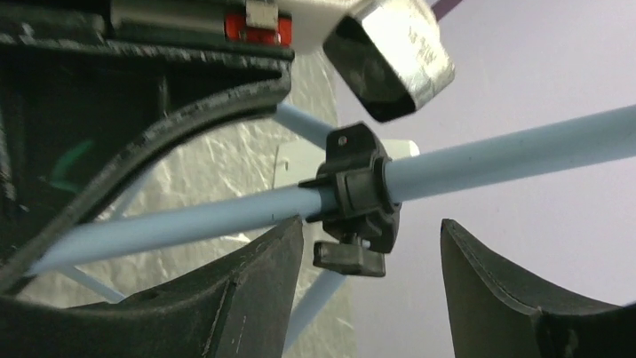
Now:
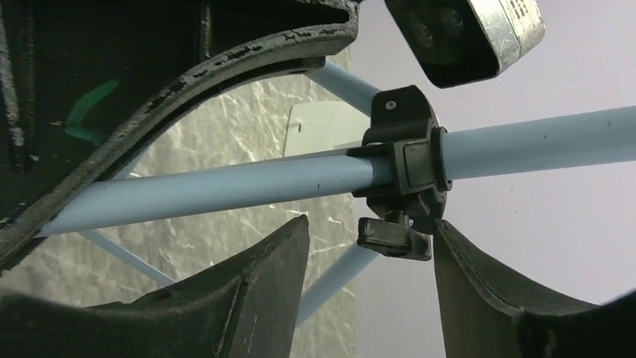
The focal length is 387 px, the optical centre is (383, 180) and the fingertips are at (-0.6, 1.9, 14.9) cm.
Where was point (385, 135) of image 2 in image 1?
[336, 167]
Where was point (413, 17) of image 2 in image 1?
[349, 67]
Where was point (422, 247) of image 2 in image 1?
[375, 264]
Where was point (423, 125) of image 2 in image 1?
[368, 156]
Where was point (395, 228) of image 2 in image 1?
[348, 249]
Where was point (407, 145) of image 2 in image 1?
[348, 174]
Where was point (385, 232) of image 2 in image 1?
[338, 252]
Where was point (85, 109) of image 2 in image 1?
[66, 165]
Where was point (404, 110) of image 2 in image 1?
[354, 144]
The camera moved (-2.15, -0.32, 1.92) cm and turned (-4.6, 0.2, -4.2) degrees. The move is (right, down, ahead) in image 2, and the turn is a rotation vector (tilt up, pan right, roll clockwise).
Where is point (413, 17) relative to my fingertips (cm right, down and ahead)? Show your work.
In image 1: (349, 67)
Lens distortion: small
Corrected for the turn = (349, 67) rotated by (4.6, -0.2, 4.2) degrees = (356, 30)
Disparity in x = 356 - 413 = -57 px
Pixels from centre = 356 - 383 = -27 px
Depth = (focal length · move right - pixels from centre · move ahead) / disparity = (387 · (-2.15) - (-27) · 1.92) / (-57) = (-832.05 - (-51.84)) / (-57) = -780.21 / (-57) = 13.7 cm
Right of the camera = (x - centre x) · depth / focal length = (413 - 383) · 13.7 / 387 = 1.1 cm
Down from the camera = (y - centre y) · depth / focal length = (17 - 180) · 13.7 / 387 = -5.8 cm
Offset = (right, down, depth) - fingertips = (1.1, -5.8, 13.7) - (-0.6, 1.9, 14.9) = (1.7, -7.7, -1.2) cm
If I closed now, would that point be between the fingertips? no
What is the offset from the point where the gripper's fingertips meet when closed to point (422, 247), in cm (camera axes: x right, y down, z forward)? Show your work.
In image 1: (375, 264)
Lens distortion: small
Corrected for the turn = (375, 264) rotated by (4.6, -0.2, 4.2) degrees = (369, 231)
Disparity in x = 369 - 422 = -53 px
Pixels from centre = 369 - 383 = -14 px
Depth = (focal length · move right - pixels from centre · move ahead) / disparity = (387 · (-2.15) - (-14) · 1.92) / (-53) = (-832.05 - (-26.88)) / (-53) = -805.17 / (-53) = 15.2 cm
Right of the camera = (x - centre x) · depth / focal length = (422 - 383) · 15.2 / 387 = 1.5 cm
Down from the camera = (y - centre y) · depth / focal length = (247 - 180) · 15.2 / 387 = 2.6 cm
Offset = (right, down, depth) - fingertips = (1.5, 2.6, 15.2) - (-0.6, 1.9, 14.9) = (2.1, 0.7, 0.3) cm
If I closed now, would that point be between the fingertips? maybe
